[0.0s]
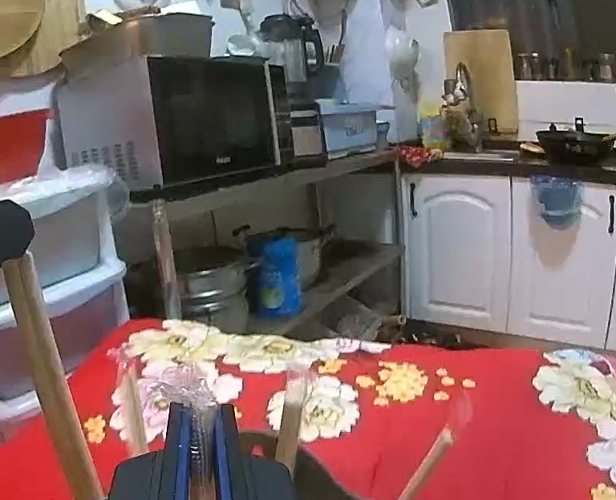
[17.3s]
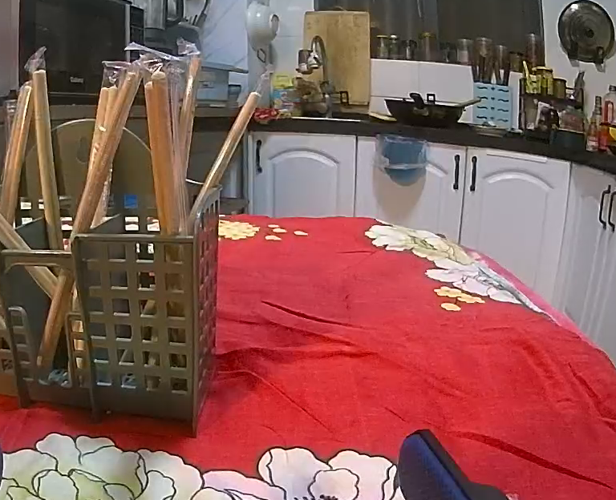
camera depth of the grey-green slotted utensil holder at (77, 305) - 23 cm.
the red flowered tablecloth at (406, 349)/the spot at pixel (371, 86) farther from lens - The spot at pixel (371, 86).
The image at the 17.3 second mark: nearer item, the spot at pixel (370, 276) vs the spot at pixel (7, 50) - The spot at pixel (370, 276).
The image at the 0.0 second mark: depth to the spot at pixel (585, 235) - 151 cm.
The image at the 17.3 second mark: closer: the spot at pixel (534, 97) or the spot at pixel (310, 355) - The spot at pixel (310, 355).
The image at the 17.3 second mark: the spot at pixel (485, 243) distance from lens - 176 cm.
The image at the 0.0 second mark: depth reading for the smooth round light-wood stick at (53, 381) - 13 cm.
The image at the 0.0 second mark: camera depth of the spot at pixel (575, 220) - 152 cm.
